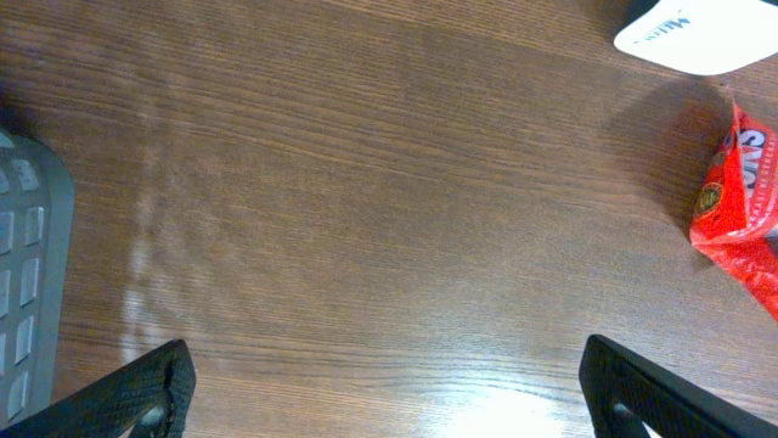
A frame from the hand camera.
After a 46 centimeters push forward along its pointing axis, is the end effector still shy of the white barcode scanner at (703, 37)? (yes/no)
No

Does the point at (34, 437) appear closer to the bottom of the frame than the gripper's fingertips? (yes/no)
Yes

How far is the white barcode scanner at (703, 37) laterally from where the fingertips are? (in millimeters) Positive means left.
-198

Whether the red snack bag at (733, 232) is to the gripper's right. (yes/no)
Yes

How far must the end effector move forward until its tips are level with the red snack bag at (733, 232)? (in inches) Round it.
7

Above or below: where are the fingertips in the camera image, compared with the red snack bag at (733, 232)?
Below

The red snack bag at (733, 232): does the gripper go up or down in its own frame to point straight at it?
down

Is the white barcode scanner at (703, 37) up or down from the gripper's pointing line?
up

